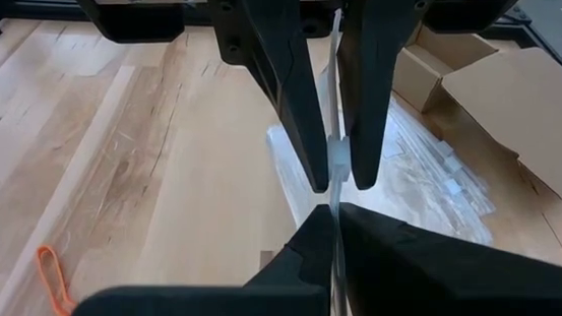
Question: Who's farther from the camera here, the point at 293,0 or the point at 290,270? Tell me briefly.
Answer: The more distant is the point at 293,0.

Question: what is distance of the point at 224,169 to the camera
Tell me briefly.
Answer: 0.308 m from the camera.

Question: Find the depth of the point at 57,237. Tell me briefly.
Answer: It's roughly 0.262 m from the lens.

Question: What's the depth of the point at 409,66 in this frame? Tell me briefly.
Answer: That's 0.352 m.

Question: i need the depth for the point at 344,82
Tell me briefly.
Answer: Estimated at 0.130 m.

